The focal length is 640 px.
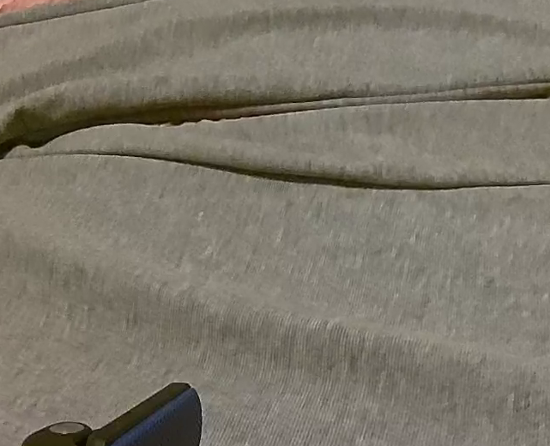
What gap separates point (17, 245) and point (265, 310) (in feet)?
0.503

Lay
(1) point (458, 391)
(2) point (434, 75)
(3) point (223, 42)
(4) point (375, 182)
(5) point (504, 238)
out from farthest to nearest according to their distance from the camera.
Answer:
1. (3) point (223, 42)
2. (2) point (434, 75)
3. (4) point (375, 182)
4. (5) point (504, 238)
5. (1) point (458, 391)

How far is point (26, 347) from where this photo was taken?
11.26 inches

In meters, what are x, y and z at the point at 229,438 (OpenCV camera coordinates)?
(-0.019, 0.080, 0.230)

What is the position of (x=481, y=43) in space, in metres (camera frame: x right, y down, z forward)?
(0.141, -0.128, 0.418)

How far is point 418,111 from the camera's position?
370 mm

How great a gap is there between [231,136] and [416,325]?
0.579 feet

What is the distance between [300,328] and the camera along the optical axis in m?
0.261

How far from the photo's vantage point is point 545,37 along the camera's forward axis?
414mm

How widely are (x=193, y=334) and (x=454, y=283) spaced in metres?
0.117

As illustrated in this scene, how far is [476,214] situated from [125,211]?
18.9 cm

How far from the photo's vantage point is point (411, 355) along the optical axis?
0.238 m

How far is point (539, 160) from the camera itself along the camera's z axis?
321mm

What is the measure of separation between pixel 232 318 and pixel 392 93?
193mm

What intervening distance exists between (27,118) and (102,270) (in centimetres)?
17.9

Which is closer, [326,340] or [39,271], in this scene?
[326,340]

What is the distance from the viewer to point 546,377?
21.9cm

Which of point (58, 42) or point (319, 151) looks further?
point (58, 42)

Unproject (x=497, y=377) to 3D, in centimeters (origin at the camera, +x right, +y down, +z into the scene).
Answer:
(8.2, 5.8, 22.3)

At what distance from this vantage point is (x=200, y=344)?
0.269 metres

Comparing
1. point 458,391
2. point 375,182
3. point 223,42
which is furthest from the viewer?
point 223,42

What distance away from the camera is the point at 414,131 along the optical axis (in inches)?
14.08

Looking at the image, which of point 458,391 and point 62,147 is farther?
point 62,147
